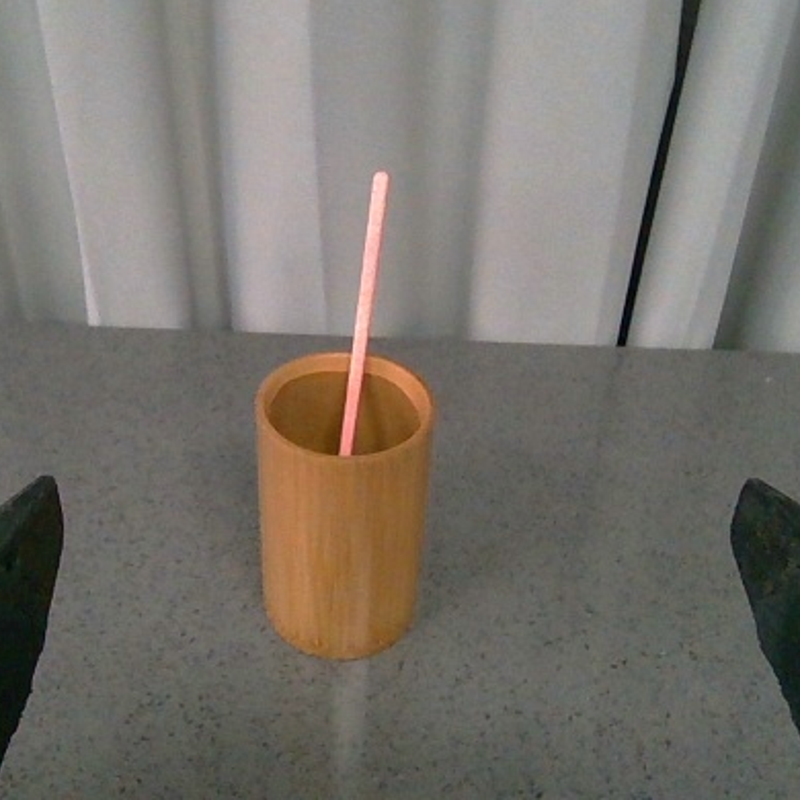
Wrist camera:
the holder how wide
about 2.9 inches

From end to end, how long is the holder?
about 5.9 inches

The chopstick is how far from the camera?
about 15.6 inches

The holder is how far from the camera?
about 13.7 inches

